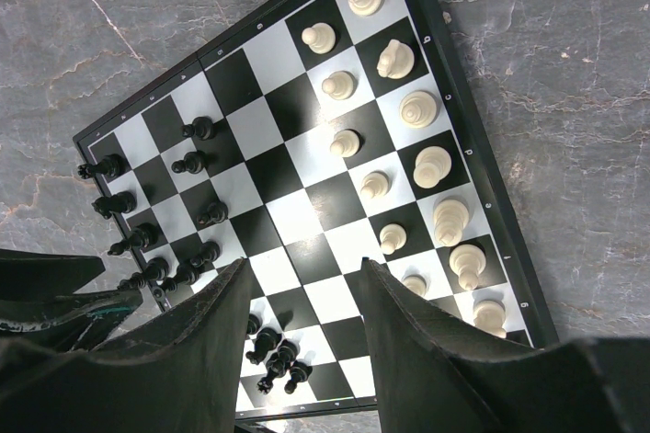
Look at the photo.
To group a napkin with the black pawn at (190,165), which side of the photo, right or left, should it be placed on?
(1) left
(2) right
1

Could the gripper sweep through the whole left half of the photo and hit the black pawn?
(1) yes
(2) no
1

